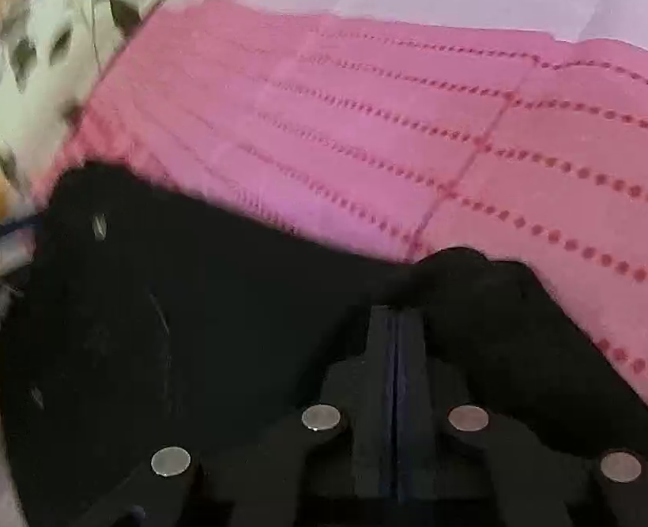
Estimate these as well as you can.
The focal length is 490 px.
Depth reading at point (537, 186), in m? Just the number. Answer: 0.131
Depth reading at point (250, 415), in m? Just the number. Answer: 0.142
Depth reading at point (182, 463), in m? Just the number. Answer: 0.075
Depth reading at point (323, 265), in m? Just the number. Answer: 0.157
Depth reading at point (585, 224), in m? Just the number. Answer: 0.117
